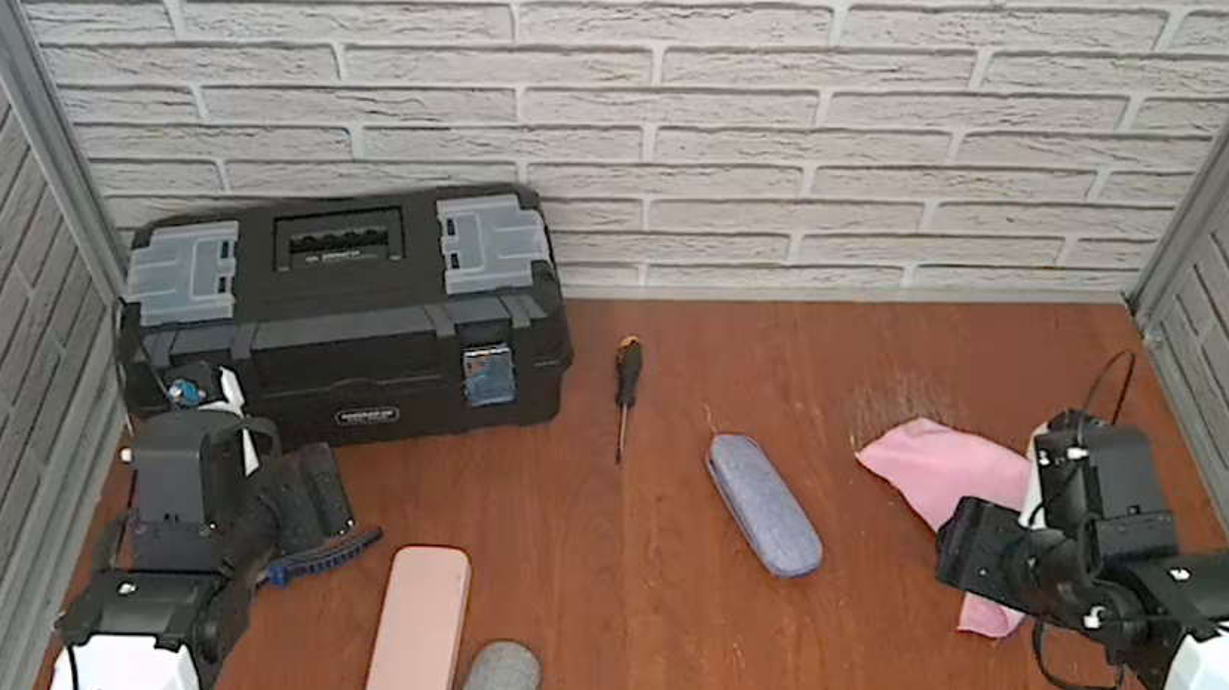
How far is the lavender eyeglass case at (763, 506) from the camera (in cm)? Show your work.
Real size ≈ 16.3 cm
Opposite edges: (718, 435), (808, 577)
Apparent size = sqrt((808 - 718)^2 + (577 - 435)^2) = 168 px
Focal length ≈ 1070 px
Depth = focal length * real size / apparent size = 1070 * 16.3 / 168 = 103.8 cm
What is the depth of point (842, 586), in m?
0.999
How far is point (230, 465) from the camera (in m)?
0.644
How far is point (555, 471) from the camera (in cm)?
108.1
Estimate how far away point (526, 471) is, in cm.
108.1
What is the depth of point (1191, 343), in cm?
120.4
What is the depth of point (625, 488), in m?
1.070
